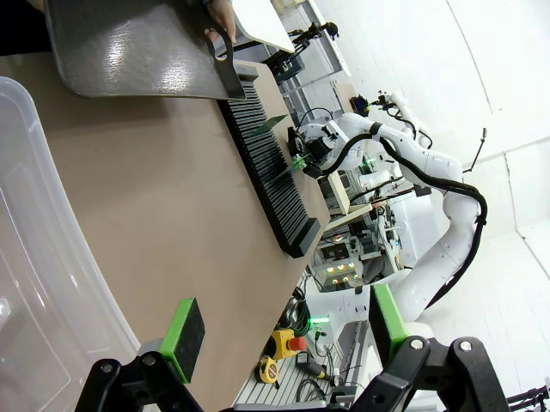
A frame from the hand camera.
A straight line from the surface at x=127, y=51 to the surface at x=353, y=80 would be 305 cm long.
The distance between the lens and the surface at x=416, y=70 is 273 cm.
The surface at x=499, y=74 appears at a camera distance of 243 cm.
